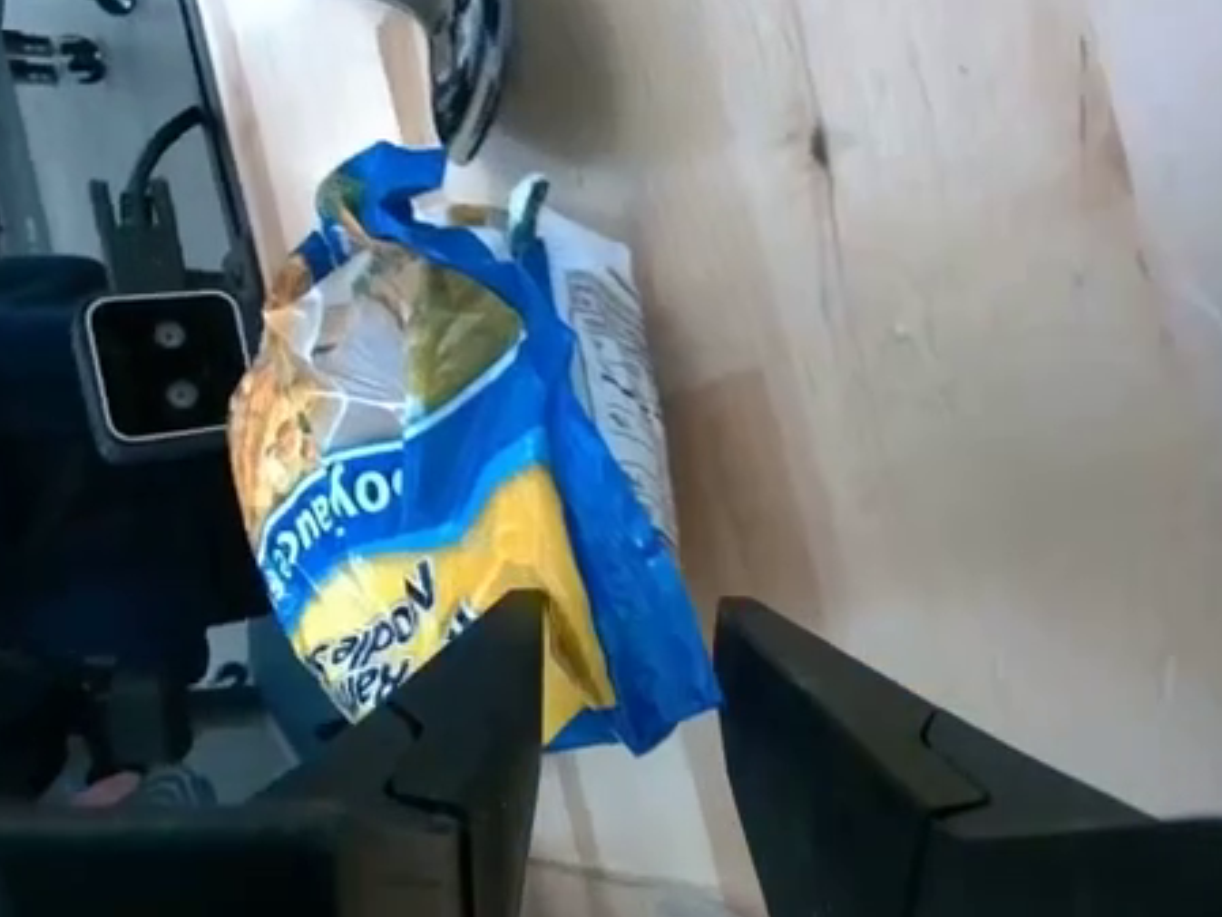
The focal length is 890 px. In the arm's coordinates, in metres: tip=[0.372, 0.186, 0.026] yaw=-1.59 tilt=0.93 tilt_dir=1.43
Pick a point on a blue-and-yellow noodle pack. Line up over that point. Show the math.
Blue-and-yellow noodle pack: pixel (436, 488)
Spot straight below the gripper: (635, 631)
Offset right in the image ≈ -0.026 m
Offset up in the image ≈ 0.014 m
Image right, in the arm's axes = (cos(yaw), sin(yaw)) = (cos(-1.59), sin(-1.59)) = (-0.019, -1.000)
Image up, in the arm's axes = (-sin(yaw), cos(yaw)) = (1.000, -0.019)
Move = offset right × image right + offset up × image up = -0.026 × (-0.019, -1.000) + 0.014 × (1.000, -0.019) = (0.014, 0.026) m
New position = tip + move = (0.372, 0.186) + (0.014, 0.026) = (0.386, 0.212) m
Length of the move = √(0.014² + 0.026²) = 0.030 m
Lined up already (within 0.02 m)? 0.030 ≥ 0.02, so no
